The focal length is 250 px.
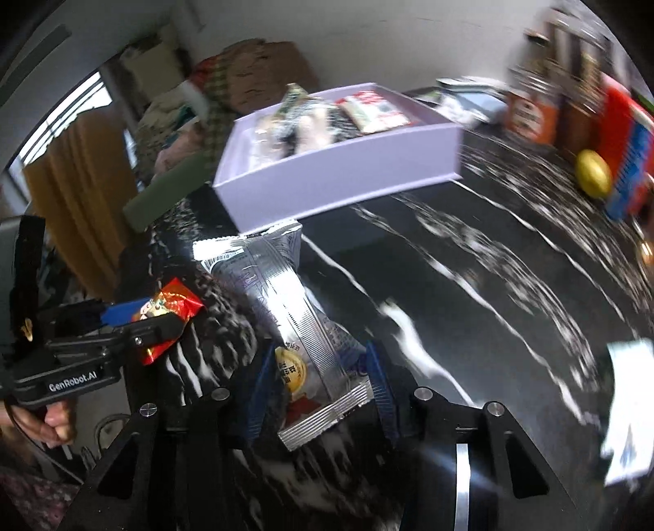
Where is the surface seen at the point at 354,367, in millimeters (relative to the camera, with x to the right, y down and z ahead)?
(16, 44, 121)

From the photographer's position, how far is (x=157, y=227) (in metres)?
0.30

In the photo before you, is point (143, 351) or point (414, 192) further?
point (414, 192)

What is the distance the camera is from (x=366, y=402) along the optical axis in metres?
0.12

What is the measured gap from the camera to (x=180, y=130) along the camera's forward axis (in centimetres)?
110.3

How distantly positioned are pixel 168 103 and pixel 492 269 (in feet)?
7.30

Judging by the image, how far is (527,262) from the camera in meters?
0.14

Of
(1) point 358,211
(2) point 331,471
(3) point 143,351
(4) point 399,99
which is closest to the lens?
(2) point 331,471

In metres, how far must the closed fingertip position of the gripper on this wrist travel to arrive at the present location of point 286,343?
0.03

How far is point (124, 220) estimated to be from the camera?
81.4 cm

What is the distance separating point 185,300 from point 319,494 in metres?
0.15

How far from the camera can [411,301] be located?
152 millimetres

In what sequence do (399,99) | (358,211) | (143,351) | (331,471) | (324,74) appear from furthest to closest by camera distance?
(324,74), (399,99), (358,211), (143,351), (331,471)

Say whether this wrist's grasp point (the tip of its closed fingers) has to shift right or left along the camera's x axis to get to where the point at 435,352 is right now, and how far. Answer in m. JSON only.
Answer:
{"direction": "right", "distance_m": 0.063}

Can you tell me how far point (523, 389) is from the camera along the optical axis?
10.0 cm

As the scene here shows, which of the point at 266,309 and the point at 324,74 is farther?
the point at 324,74

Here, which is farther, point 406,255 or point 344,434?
point 406,255

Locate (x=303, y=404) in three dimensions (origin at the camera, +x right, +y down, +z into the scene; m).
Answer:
(-0.010, 0.062, 0.113)

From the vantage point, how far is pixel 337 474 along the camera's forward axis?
0.335ft

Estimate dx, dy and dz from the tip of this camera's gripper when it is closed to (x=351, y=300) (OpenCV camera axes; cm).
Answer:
(1.7, -2.3, 3.3)

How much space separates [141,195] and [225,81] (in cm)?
57.3

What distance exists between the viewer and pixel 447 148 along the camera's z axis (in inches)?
7.34

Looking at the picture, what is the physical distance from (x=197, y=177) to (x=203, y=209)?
2.617 feet

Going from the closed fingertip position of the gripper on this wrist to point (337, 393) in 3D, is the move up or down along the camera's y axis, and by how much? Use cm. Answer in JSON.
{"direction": "down", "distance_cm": 2.1}

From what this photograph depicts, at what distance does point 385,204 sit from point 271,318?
14.9 centimetres

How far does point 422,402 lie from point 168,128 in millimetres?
2194

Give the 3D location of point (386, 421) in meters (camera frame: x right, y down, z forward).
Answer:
(0.021, 0.047, 0.072)
